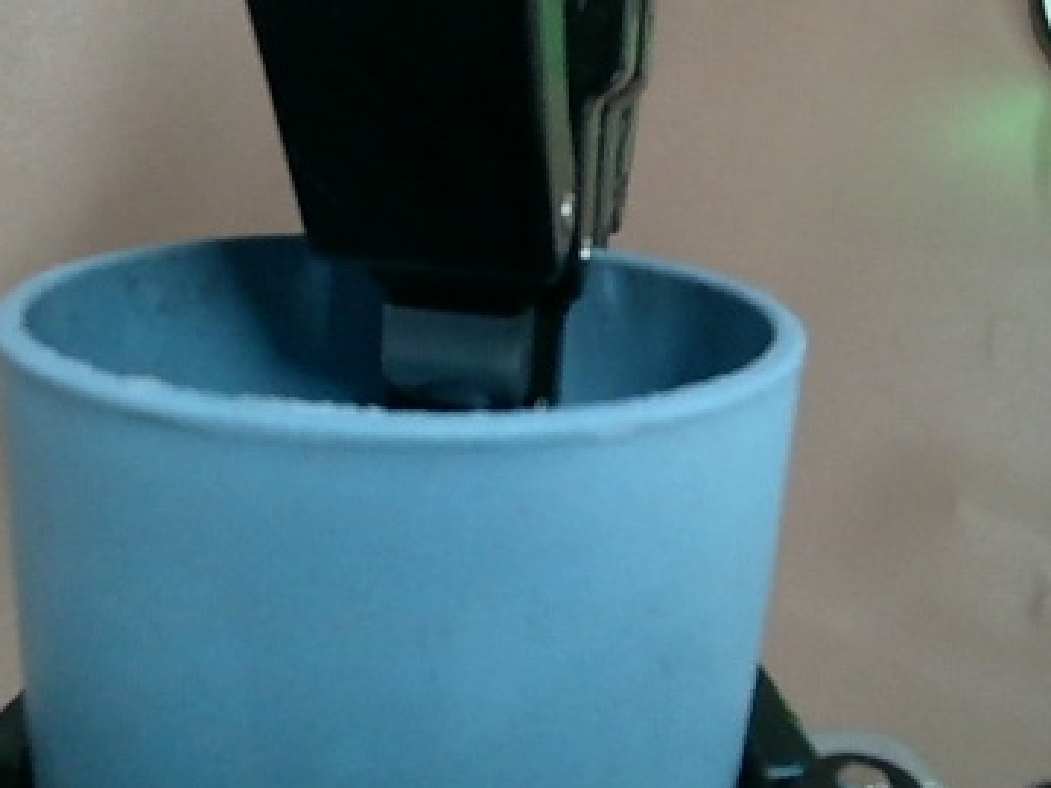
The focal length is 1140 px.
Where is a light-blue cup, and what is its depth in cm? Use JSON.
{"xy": [389, 675], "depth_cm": 9.2}
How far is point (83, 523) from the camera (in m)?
0.095
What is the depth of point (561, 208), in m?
0.134
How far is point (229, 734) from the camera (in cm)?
9.3
